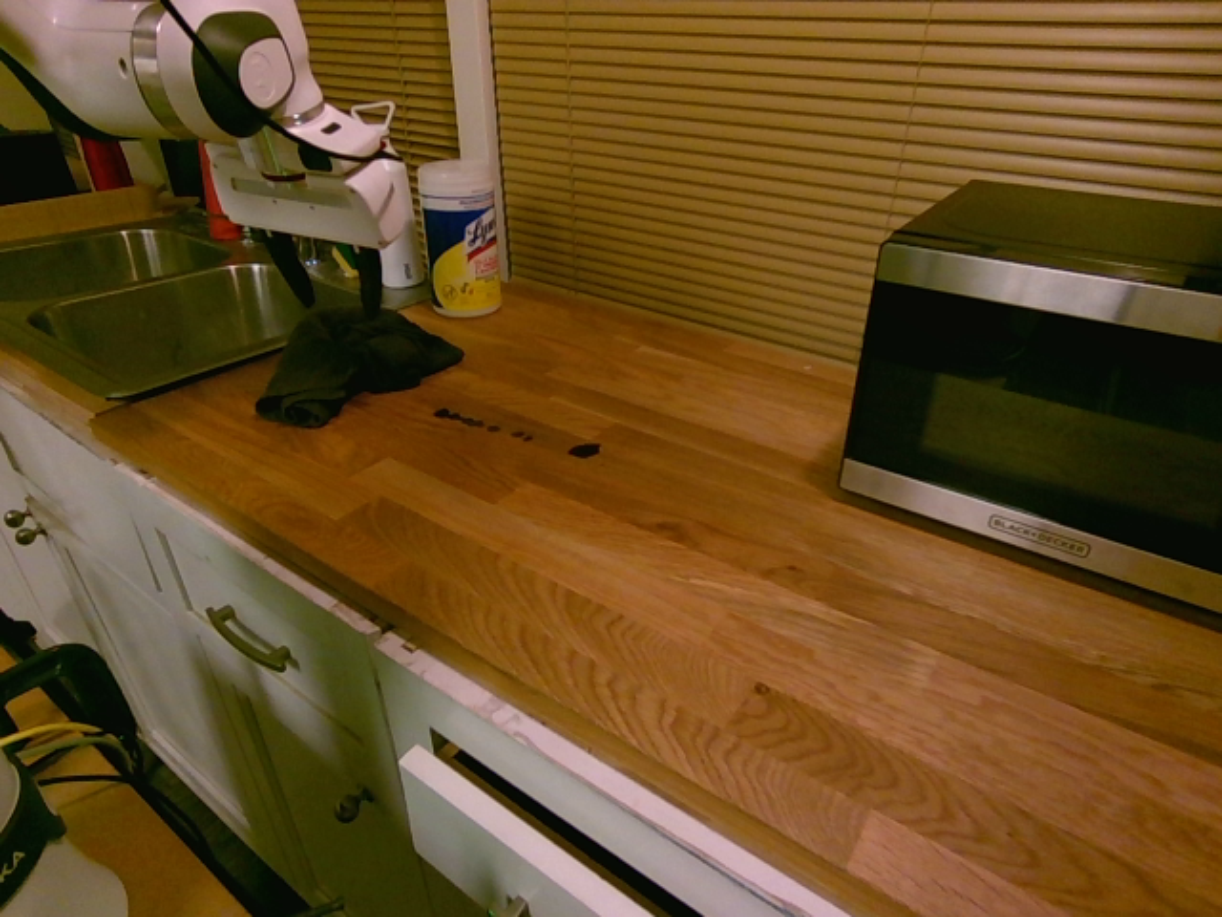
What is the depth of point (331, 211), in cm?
71.9
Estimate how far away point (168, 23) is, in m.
0.536
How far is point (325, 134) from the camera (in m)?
0.669
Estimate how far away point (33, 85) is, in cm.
55.4
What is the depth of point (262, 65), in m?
0.575
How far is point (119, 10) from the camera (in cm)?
54.7
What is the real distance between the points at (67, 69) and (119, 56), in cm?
4.3
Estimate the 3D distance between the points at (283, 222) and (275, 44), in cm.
19.8
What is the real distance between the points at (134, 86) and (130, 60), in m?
0.017
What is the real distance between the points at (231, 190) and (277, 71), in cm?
19.7
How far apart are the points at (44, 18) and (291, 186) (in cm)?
21.6
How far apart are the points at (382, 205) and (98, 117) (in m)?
0.221
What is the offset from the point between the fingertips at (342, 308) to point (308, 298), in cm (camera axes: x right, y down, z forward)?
-4.0, -1.1, 0.5
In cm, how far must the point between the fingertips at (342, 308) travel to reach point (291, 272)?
6.2
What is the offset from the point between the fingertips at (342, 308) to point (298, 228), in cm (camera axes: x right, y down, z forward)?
-1.5, -6.3, -8.1
